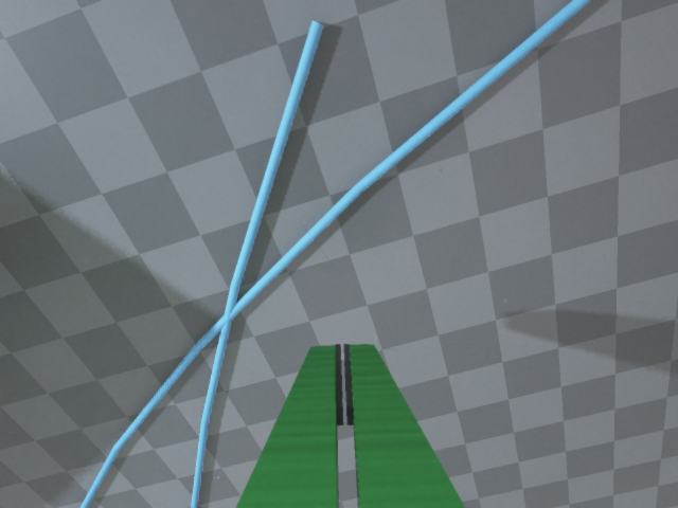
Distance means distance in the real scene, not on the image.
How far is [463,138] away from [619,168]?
51 millimetres

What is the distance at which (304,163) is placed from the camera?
0.394ft

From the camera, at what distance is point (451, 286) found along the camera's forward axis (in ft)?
0.466

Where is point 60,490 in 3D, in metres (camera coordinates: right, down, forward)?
(-0.129, 0.109, 0.187)

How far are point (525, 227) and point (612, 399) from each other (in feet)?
0.321

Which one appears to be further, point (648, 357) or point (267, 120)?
point (648, 357)

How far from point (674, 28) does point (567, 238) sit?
0.063 metres

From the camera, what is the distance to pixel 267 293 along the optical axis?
141mm

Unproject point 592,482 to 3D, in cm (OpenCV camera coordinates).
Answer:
(12.4, 11.2, 19.8)

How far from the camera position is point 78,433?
0.170 meters

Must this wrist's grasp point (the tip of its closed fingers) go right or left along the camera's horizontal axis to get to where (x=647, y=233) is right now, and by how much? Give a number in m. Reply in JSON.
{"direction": "right", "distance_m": 0.102}

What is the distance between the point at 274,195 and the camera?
124 mm

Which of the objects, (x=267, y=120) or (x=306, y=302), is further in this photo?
(x=306, y=302)

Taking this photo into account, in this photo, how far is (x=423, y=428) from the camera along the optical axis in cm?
17.6

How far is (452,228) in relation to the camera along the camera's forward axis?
13.2cm

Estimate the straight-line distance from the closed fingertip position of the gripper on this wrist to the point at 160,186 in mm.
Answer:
73

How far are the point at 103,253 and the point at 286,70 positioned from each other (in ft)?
0.271

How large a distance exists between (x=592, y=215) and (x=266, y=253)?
0.107 metres

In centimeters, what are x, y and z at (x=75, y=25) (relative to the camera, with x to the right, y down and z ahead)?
(-6.6, -5.7, 10.2)

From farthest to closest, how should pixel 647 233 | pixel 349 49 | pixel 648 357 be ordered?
pixel 648 357 → pixel 647 233 → pixel 349 49

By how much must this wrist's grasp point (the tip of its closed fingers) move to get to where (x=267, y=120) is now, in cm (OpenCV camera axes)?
(-2.1, -6.5, 0.3)

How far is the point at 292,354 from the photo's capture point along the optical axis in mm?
154

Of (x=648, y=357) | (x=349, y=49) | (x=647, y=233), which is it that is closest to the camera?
(x=349, y=49)

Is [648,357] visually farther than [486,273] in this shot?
Yes

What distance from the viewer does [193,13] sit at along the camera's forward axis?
101 mm

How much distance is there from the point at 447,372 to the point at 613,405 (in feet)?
0.255
